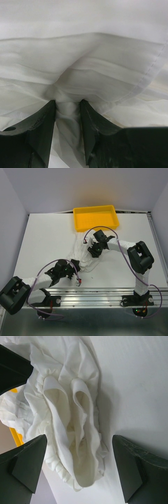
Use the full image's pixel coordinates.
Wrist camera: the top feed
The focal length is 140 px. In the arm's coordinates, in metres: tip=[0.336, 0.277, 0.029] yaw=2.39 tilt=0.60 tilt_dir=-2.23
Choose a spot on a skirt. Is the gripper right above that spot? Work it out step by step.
Skirt: pixel (72, 63)
Going straight down, the gripper lands at: (68, 101)
Error right in the image: about 0.005 m
Error up in the image: about 0.043 m
Image right, in the arm's axes = (cos(yaw), sin(yaw)) = (cos(2.39), sin(2.39)) = (-0.731, 0.683)
Image up, in the arm's axes = (-sin(yaw), cos(yaw)) = (-0.683, -0.731)
Move = error right * image right + error up * image up = 0.005 * (-0.731, 0.683) + 0.043 * (-0.683, -0.731) = (-0.033, -0.028) m
Target = tip + move = (0.336, 0.277) + (-0.033, -0.028) = (0.303, 0.249) m
Distance to move = sqrt((-0.033)^2 + (-0.028)^2) = 0.043 m
Lined up (within 0.02 m)? 0.043 >= 0.02, so no
